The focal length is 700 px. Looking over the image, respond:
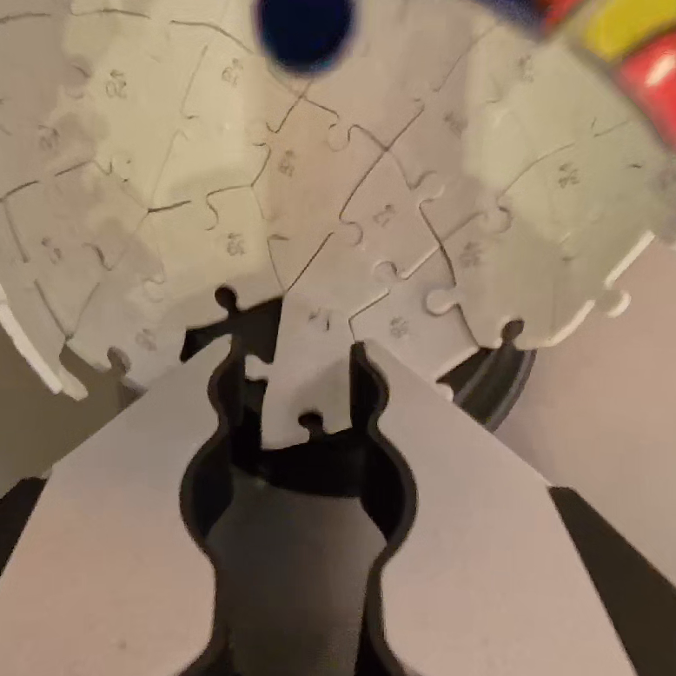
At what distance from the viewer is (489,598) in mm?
76

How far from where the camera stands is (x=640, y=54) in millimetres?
39

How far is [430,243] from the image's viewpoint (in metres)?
0.15

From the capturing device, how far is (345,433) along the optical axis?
0.15 m

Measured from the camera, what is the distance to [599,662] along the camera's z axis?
6.9 cm
